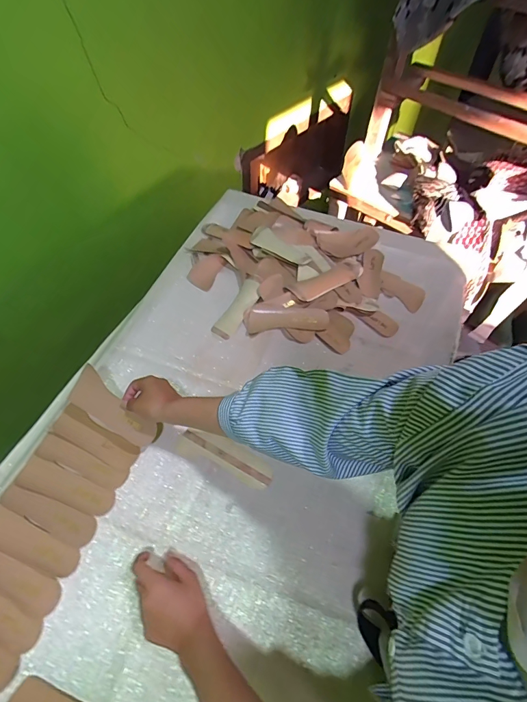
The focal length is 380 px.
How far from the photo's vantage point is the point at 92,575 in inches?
19.94

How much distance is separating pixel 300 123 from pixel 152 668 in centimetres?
160.0

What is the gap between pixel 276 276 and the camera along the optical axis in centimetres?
76.9

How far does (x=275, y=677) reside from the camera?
45.6 cm

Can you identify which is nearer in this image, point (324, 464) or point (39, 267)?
point (324, 464)

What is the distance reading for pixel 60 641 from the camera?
0.47 metres

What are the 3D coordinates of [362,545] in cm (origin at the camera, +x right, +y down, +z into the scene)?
(13.8, 27.2, 53.7)

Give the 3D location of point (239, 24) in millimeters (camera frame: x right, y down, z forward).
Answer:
(-59, -795, 936)

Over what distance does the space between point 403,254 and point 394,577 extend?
26.64 inches

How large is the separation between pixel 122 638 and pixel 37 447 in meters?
0.29

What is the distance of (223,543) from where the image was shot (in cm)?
53.5

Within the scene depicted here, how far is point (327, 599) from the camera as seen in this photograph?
50.0 cm

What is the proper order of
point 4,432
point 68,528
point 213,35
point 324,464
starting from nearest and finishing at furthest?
point 324,464
point 68,528
point 213,35
point 4,432

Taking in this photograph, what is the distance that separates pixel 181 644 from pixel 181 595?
46mm

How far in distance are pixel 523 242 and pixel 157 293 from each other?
0.91 m

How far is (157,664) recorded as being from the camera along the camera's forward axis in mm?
459

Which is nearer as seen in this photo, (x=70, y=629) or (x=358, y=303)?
(x=70, y=629)

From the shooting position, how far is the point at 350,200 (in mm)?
1175

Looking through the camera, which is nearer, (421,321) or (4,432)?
(421,321)

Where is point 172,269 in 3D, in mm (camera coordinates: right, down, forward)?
(-193, -173, 813)

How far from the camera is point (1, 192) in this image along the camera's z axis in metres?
0.77

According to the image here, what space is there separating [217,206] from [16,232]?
0.45 metres

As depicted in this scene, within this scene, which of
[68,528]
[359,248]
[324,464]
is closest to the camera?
[324,464]
